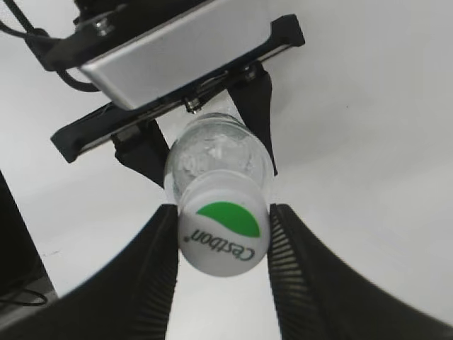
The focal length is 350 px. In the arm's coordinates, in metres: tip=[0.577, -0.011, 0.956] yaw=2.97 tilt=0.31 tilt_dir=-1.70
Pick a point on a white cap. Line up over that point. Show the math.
White cap: pixel (222, 237)
Where the gripper would land: (225, 230)
Error right in the image ≈ -0.001 m
Error up in the image ≈ -0.001 m
Image right, in the arm's axes = (cos(yaw), sin(yaw)) = (cos(2.97), sin(2.97)) = (-0.985, 0.171)
Image up, in the arm's axes = (-sin(yaw), cos(yaw)) = (-0.171, -0.985)
Move = error right · image right + error up · image up = -0.001 · (-0.985, 0.171) + (-0.001) · (-0.171, -0.985) = (0.001, 0.001) m
Goal = tip + move = (0.577, -0.011) + (0.001, 0.001) = (0.578, -0.010) m
Distance to move = √(0.001² + 0.001²) = 0.001 m
Lined up to begin with (within 0.02 m)? 0.001 < 0.02, so yes
